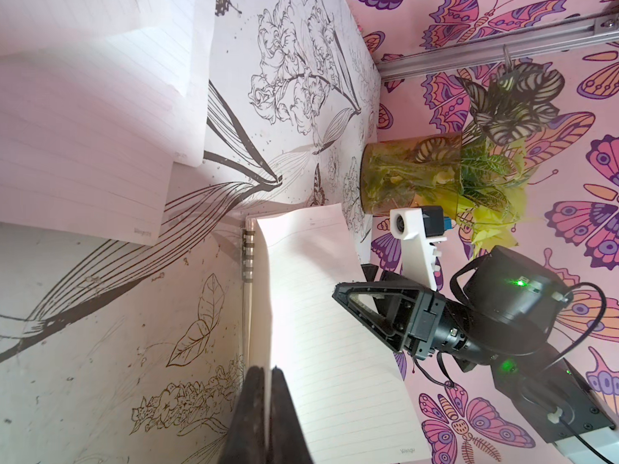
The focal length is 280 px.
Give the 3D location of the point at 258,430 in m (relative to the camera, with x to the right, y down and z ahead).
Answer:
(-0.012, 0.043, 0.066)

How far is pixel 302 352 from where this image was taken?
286 mm

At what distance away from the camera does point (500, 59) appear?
62.6 cm

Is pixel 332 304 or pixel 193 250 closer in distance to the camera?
pixel 193 250

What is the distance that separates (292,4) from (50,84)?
0.266m

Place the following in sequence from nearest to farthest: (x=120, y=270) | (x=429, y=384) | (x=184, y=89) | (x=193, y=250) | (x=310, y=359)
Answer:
(x=120, y=270) < (x=184, y=89) < (x=193, y=250) < (x=310, y=359) < (x=429, y=384)

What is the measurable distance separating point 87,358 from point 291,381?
0.605 feet

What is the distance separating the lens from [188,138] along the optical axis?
0.579 feet

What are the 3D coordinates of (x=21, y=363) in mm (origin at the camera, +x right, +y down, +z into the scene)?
(-123, 53, 106)

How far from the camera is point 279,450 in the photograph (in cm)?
6.2

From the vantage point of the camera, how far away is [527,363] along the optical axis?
33.0 centimetres

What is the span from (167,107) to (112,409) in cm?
16.5

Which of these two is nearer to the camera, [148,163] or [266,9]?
[148,163]

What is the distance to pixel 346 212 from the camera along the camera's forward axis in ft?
1.681

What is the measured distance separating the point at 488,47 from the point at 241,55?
60.8 centimetres

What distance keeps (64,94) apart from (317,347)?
0.270 meters

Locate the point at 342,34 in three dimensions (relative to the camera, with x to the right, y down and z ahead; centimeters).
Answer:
(4.8, -28.2, 43.7)

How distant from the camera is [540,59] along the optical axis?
2.016 ft

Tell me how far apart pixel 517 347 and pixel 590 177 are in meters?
0.450

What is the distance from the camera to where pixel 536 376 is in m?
0.324

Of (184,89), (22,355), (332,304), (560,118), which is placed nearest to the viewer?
(22,355)

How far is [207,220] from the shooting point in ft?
0.660

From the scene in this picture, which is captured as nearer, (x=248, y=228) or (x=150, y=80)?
(x=150, y=80)
